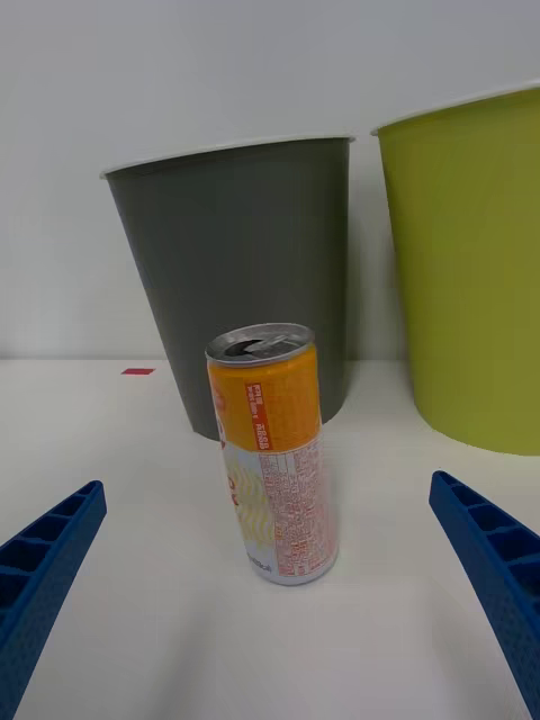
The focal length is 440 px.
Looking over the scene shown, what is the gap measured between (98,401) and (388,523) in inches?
14.61

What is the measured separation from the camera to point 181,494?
0.329m

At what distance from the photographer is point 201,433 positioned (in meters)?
0.404

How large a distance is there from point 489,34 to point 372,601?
435mm

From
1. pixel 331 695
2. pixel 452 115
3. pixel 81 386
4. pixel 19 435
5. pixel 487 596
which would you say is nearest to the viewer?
pixel 487 596

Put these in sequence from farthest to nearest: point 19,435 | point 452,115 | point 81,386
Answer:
point 81,386 → point 19,435 → point 452,115

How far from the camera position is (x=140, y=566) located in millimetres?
267

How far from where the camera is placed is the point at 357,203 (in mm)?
446

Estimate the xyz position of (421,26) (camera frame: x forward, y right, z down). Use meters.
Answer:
(0.373, 0.131, -0.286)

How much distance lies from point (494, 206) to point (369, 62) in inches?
9.18

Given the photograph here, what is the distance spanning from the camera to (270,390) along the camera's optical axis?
0.624 ft

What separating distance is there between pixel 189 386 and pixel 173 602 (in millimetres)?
182

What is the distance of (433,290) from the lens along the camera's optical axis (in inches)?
12.05

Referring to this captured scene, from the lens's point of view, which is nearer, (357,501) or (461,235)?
(461,235)

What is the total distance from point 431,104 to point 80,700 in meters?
0.488

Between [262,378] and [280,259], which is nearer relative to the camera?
[262,378]

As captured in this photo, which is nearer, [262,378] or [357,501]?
[262,378]

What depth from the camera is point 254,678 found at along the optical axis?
0.195 metres

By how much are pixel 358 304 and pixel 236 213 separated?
23.6 cm

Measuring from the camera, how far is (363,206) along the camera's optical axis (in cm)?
44.6

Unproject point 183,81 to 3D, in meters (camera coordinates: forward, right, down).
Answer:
(0.454, -0.088, -0.291)

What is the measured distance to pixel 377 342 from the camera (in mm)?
505

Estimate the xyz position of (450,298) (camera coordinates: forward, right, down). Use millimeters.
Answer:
(297, 123, -42)
